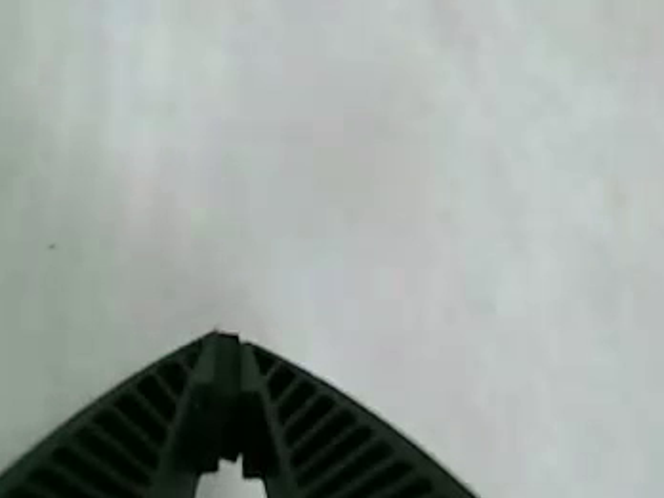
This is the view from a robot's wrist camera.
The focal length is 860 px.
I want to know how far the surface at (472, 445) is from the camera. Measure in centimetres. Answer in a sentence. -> The surface at (472, 445) sits 13.5 cm from the camera.
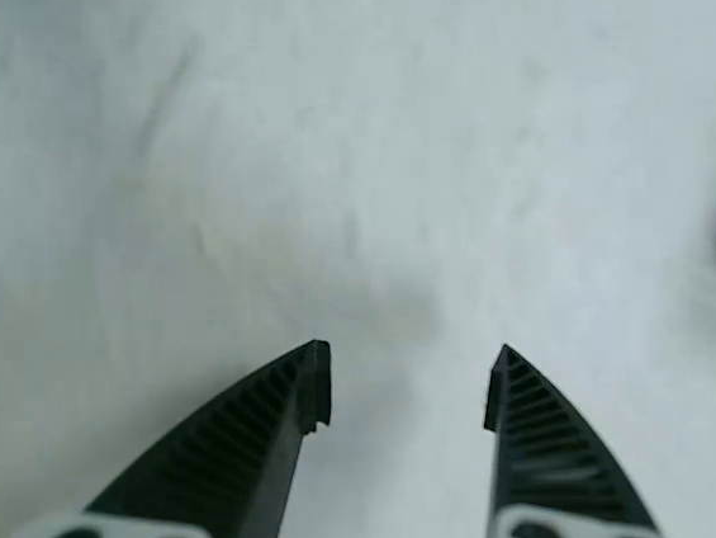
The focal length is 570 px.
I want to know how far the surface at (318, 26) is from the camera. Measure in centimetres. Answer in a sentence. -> The surface at (318, 26) sits 15.8 cm from the camera.
